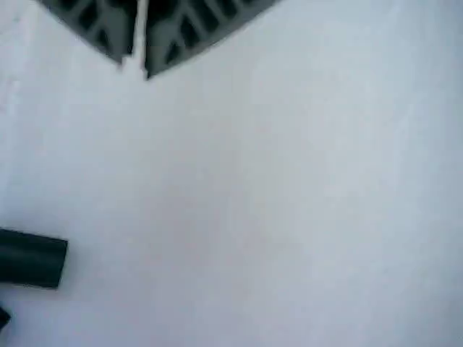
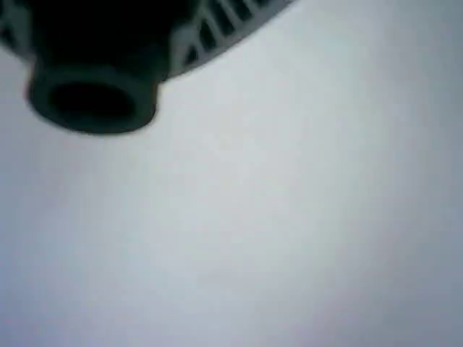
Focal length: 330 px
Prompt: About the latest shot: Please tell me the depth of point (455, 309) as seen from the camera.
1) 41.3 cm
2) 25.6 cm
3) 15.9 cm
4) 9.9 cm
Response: 2)

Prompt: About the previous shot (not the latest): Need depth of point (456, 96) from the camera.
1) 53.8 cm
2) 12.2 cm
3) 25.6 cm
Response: 3)

